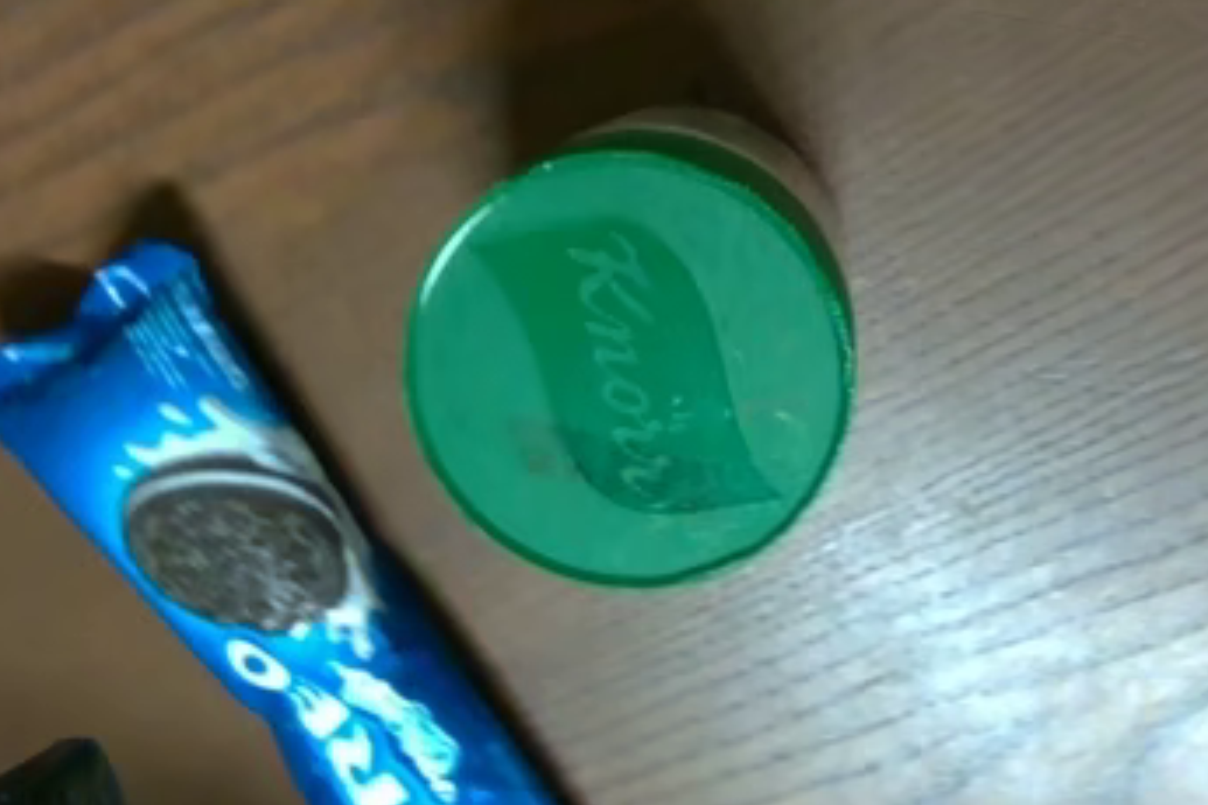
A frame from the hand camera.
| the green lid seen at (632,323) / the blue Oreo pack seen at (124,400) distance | 5 inches |
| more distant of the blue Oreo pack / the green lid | The blue Oreo pack |
